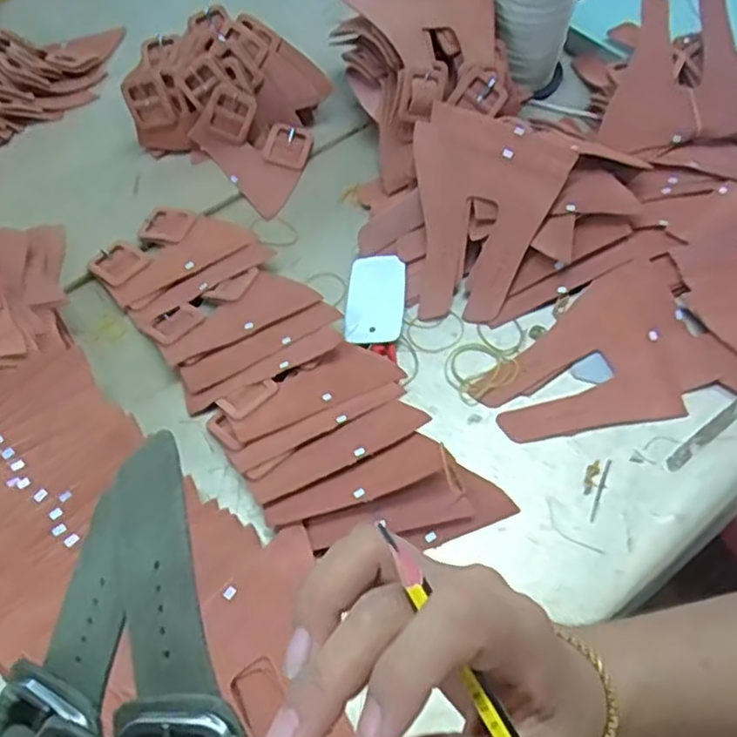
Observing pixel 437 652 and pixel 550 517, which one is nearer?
pixel 437 652

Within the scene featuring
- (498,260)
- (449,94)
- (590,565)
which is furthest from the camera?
(449,94)

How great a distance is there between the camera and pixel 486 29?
0.69 metres

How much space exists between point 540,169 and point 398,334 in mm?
197

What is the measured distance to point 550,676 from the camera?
0.21m

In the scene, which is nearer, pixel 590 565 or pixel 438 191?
pixel 590 565

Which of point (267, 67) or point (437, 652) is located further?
point (267, 67)

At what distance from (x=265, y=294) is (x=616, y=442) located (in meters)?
0.33

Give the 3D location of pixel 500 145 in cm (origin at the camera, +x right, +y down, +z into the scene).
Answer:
(11.9, -20.2, 62.0)

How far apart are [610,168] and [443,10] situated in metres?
0.23

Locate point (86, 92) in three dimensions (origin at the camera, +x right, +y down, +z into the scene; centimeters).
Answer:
(-33.0, -32.3, 80.2)

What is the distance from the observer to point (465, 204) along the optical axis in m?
0.63

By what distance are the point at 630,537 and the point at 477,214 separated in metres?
0.30

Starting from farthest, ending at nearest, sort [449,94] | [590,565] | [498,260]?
[449,94], [498,260], [590,565]

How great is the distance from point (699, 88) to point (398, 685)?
2.269 feet

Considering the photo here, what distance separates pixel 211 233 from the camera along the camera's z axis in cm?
66.8

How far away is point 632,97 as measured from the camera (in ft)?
2.29

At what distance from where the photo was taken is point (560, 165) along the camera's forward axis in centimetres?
61.9

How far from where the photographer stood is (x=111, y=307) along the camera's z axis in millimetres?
648

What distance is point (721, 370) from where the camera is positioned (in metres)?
0.57

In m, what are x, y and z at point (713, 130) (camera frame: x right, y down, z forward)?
(0.338, -0.234, 0.673)

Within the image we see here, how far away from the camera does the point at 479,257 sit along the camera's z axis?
630mm

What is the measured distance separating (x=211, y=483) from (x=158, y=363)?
5.14 inches
